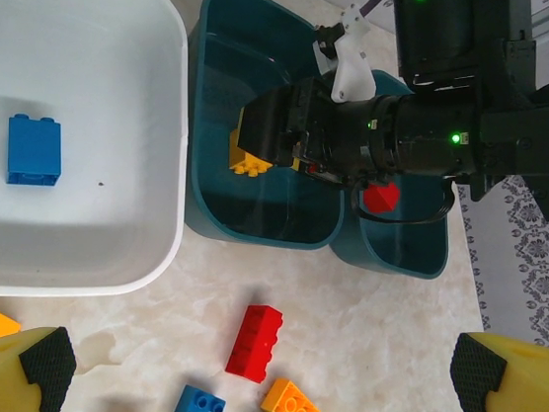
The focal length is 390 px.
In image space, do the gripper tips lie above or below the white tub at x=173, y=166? below
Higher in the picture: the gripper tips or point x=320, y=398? the gripper tips
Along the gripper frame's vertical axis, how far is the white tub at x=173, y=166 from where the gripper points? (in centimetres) 2.9 centimetres down
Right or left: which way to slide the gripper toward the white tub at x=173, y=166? left
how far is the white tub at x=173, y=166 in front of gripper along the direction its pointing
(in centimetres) approximately 20.7 centimetres
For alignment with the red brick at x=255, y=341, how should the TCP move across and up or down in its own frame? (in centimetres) 0.6 centimetres left, 17.9 centimetres down
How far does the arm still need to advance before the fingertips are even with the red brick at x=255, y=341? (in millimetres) approximately 182 millimetres
